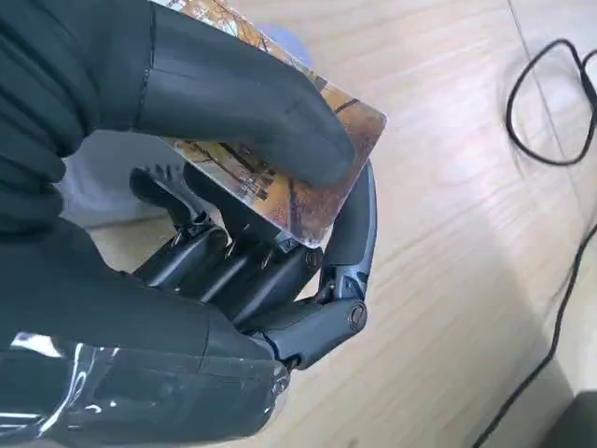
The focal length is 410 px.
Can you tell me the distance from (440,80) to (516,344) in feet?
0.63

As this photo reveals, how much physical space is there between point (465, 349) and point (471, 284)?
0.140 feet

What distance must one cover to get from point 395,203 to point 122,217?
0.15 meters

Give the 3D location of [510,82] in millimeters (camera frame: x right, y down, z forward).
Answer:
(164, -109, 296)

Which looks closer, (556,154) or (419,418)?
(419,418)

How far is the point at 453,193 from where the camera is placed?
0.852 feet

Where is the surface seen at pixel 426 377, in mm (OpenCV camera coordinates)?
(77, 93, 235)

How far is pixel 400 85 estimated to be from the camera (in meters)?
0.25

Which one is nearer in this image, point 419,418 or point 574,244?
point 419,418

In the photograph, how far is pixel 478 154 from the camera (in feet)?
0.90

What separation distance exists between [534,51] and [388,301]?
0.816 feet

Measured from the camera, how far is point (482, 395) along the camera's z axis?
0.833 ft

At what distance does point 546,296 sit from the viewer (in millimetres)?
292

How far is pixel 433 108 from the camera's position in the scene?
0.848 ft

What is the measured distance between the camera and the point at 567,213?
1.036ft

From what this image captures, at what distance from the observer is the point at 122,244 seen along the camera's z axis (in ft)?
0.58

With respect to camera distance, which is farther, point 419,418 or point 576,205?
point 576,205

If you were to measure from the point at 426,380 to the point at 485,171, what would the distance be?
14.9 cm

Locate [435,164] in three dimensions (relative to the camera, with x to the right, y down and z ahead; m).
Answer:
(0.089, -0.038, 0.255)

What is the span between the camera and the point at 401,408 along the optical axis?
0.23 metres

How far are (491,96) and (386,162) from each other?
0.12 m
